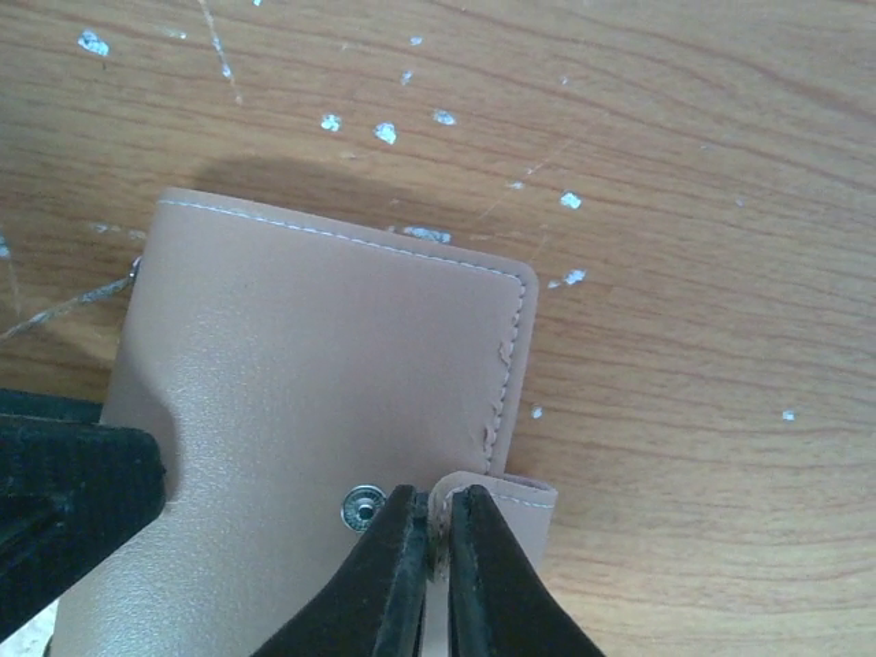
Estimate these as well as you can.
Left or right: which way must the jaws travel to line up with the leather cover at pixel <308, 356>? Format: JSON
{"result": "left"}
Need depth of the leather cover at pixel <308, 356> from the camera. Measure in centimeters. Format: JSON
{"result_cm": 9.9}
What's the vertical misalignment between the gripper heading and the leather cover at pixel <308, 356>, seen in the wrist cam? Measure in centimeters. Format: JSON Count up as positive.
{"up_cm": 2.2}
